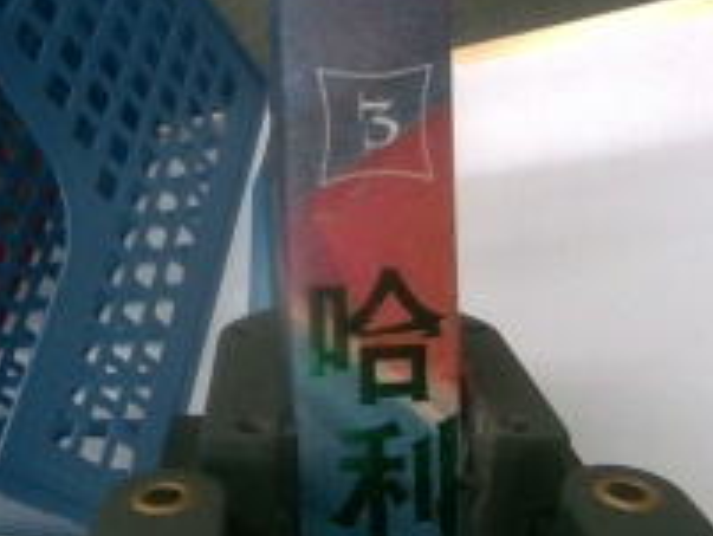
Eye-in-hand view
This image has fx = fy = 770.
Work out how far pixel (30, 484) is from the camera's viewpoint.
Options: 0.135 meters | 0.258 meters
0.258 meters
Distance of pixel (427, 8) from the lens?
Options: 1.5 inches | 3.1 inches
3.1 inches
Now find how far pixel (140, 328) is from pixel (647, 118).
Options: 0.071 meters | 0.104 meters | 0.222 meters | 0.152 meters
0.222 meters
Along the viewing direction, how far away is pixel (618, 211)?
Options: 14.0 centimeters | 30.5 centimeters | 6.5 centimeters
30.5 centimeters
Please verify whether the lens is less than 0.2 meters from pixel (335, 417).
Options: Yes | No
Yes
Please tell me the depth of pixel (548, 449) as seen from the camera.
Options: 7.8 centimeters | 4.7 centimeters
7.8 centimeters
